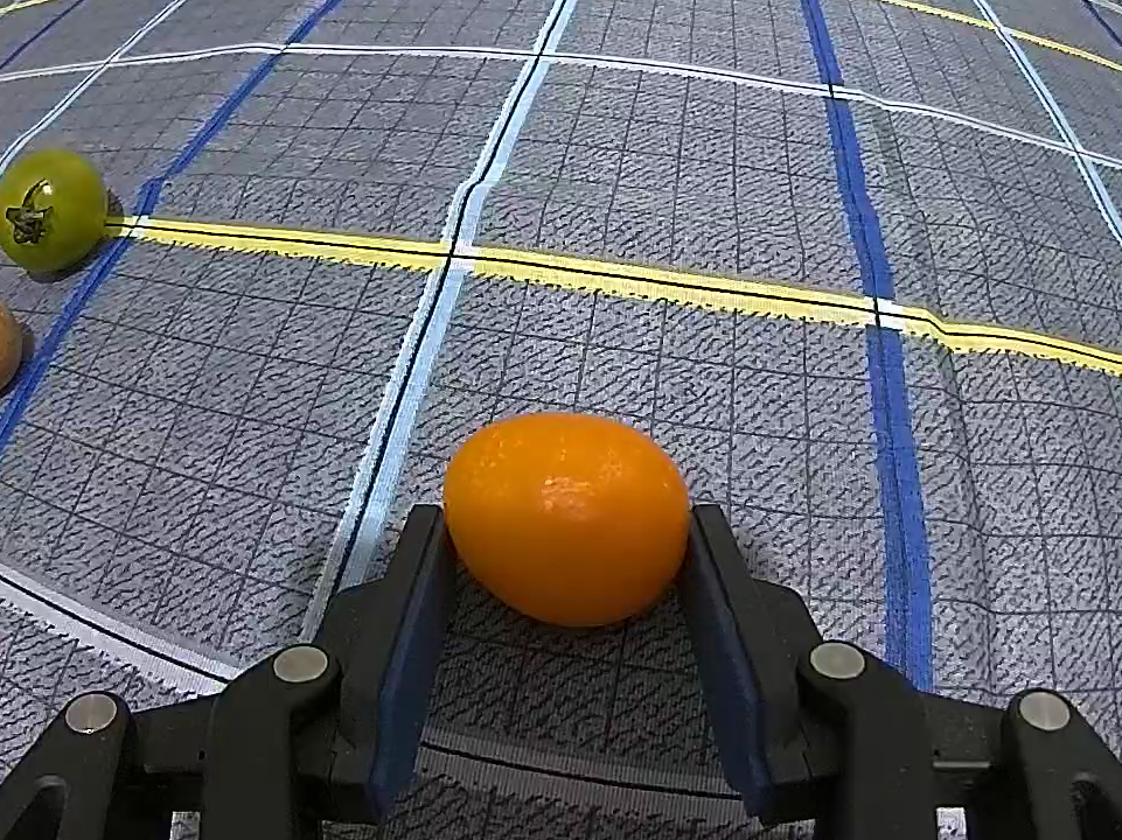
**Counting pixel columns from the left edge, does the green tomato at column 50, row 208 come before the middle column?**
yes

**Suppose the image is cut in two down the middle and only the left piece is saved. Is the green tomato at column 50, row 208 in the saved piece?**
yes

